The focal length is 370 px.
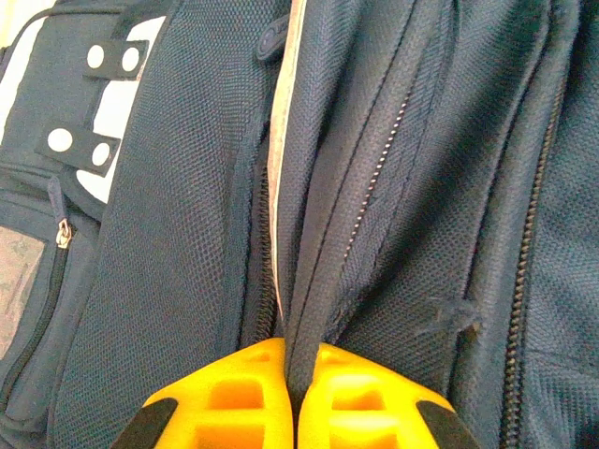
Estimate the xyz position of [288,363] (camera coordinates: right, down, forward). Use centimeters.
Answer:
(-0.1, 2.9, 7.8)

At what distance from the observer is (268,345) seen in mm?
87

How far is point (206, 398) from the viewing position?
0.217ft

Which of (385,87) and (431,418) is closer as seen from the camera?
(431,418)

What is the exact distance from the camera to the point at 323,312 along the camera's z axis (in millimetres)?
77

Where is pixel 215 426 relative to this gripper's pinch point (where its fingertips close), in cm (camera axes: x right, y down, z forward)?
(-1.3, -0.2, -3.5)

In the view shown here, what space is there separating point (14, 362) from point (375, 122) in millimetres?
246

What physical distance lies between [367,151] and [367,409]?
5.5cm

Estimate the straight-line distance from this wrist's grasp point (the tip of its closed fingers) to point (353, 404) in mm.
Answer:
24

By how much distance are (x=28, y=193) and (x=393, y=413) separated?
0.888ft

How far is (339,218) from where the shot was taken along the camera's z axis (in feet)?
0.272

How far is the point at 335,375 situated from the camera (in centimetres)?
7.3

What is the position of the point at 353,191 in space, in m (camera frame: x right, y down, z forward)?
(0.014, -0.008, 0.084)

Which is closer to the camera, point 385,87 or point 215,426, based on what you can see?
point 215,426

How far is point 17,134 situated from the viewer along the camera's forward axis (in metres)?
0.249

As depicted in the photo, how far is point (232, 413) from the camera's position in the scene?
0.199ft

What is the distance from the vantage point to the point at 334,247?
0.267ft

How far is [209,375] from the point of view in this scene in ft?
0.239

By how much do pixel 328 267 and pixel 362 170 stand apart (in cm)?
2.4

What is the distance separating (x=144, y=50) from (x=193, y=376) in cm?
21.0

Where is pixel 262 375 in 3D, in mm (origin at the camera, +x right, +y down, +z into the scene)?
(-6, 29, 73)

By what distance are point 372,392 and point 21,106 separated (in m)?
0.298
